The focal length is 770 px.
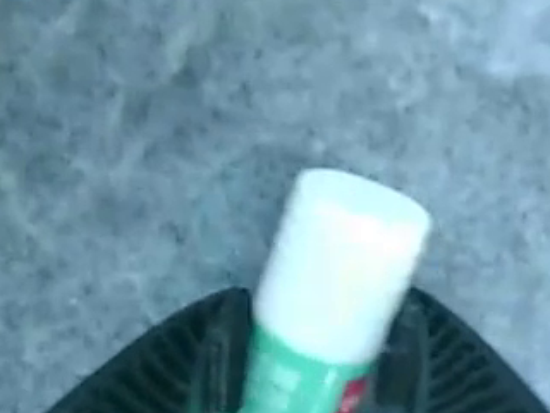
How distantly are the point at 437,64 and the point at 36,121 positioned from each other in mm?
64

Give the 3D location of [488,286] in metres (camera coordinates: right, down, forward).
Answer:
(0.033, 0.012, 0.119)

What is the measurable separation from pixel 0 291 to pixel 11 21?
4.7cm

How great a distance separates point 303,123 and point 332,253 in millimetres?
23

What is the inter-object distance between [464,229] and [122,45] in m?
0.06

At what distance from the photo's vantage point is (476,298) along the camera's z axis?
0.12 metres

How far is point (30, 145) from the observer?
5.02 inches

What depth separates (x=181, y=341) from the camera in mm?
111

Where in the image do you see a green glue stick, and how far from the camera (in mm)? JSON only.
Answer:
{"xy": [318, 332], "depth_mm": 108}

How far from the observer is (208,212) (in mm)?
125

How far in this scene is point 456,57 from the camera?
10.9 centimetres

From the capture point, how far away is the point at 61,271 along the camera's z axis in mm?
134

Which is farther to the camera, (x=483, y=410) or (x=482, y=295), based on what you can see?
(x=482, y=295)

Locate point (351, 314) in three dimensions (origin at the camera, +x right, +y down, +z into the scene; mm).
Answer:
(11, 15, 107)

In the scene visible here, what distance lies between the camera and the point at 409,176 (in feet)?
0.38

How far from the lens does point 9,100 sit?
0.412 ft
